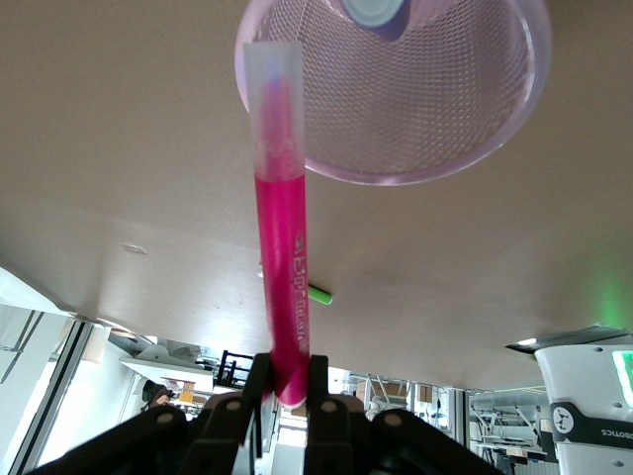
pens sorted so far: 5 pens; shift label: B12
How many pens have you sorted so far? I have sorted 5 pens so far.
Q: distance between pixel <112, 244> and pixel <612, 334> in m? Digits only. 0.714
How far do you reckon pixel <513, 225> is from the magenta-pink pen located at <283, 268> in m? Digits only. 0.289
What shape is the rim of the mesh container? Round, like a circle
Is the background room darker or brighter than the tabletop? The background room is brighter, with some areas looking washed out.
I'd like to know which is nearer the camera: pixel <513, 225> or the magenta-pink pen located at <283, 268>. magenta-pink pen located at <283, 268>
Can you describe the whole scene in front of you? Your black gripper is holding a bright pink pen with a translucent end over a plain tabletop. A pale pink mesh container is on the table, and a small green-tipped item lies partly hidden behind the pen. The view looks upside down, with a cluttered bright room and a white machine with a green light beyond the table.
